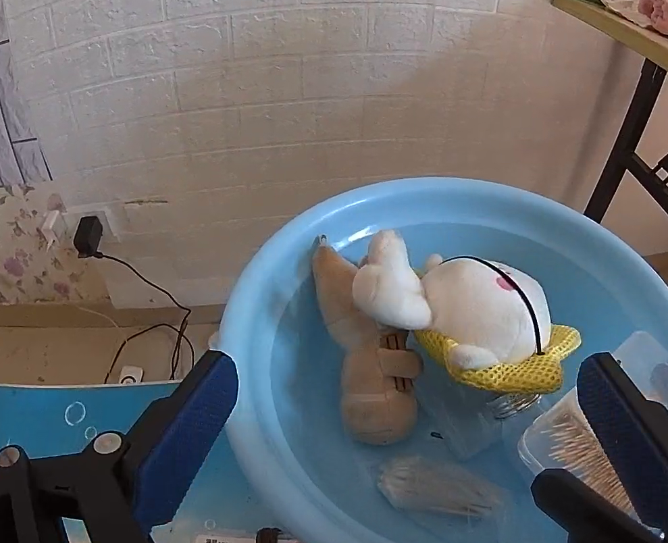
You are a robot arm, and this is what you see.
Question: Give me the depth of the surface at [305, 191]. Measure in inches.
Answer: about 28.7 in

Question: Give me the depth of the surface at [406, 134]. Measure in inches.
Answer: about 25.9 in

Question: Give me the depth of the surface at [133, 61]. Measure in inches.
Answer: about 20.5 in

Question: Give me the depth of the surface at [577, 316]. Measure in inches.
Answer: about 9.7 in

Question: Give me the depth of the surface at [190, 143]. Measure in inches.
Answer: about 25.1 in

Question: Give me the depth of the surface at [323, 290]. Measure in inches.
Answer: about 9.2 in

